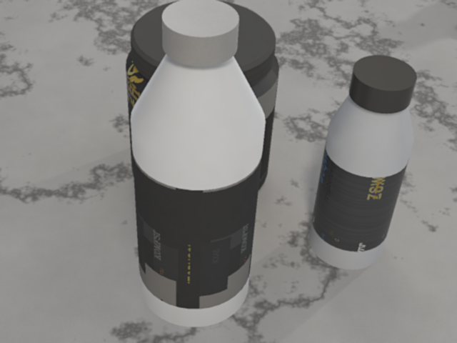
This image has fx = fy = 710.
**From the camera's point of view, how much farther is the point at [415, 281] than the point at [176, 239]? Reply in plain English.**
The point at [415, 281] is farther by 7.2 cm.

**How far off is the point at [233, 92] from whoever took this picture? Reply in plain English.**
I'd estimate 28.5 cm.

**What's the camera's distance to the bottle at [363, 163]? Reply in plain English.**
Looks like 34.3 cm.

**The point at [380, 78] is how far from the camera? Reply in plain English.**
The depth is 32.9 cm.

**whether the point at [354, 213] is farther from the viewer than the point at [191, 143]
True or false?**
true

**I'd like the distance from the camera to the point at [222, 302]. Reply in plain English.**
About 35.4 cm from the camera.

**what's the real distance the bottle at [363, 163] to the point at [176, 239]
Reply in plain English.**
About 9.9 cm apart.

